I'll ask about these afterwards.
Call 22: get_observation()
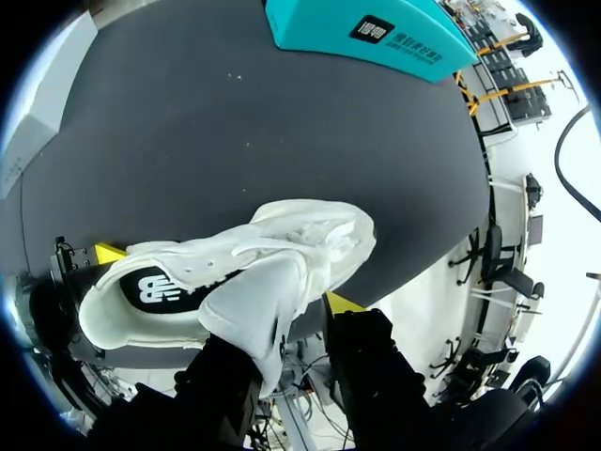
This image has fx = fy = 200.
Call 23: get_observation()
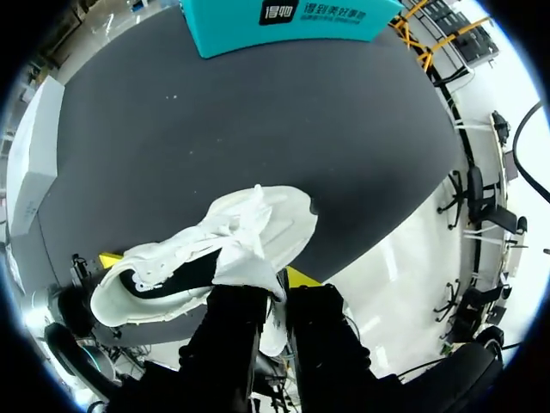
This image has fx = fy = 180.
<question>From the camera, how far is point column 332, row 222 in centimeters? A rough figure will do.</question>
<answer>About 25 centimetres</answer>
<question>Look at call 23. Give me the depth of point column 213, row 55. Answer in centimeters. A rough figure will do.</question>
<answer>About 21 centimetres</answer>
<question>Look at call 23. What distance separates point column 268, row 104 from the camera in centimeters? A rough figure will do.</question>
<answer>About 24 centimetres</answer>
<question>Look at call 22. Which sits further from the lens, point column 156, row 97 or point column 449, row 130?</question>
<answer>Point column 449, row 130</answer>
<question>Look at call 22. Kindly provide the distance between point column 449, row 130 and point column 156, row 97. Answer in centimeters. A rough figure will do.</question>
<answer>About 57 centimetres</answer>
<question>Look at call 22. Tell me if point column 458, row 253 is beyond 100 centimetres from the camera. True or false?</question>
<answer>True</answer>
